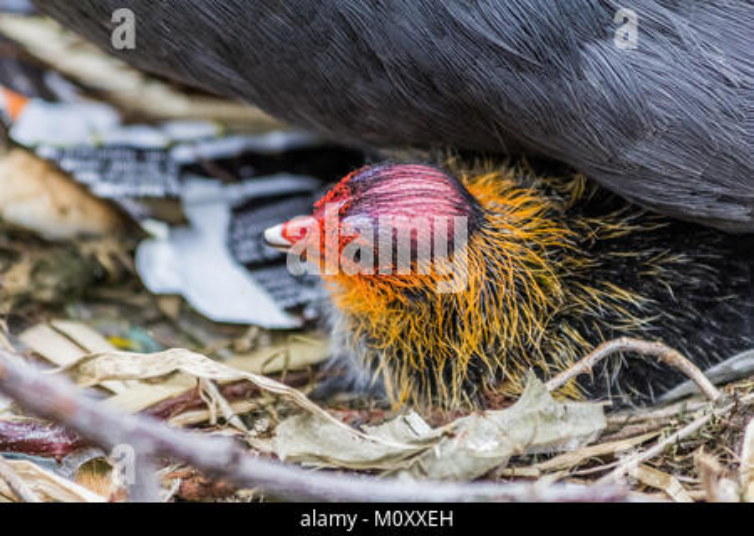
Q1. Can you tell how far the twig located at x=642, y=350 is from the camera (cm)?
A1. 18.3 cm.

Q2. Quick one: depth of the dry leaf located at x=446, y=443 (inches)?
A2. 6.7 in.

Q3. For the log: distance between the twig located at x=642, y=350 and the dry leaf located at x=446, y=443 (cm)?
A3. 2.9 cm.

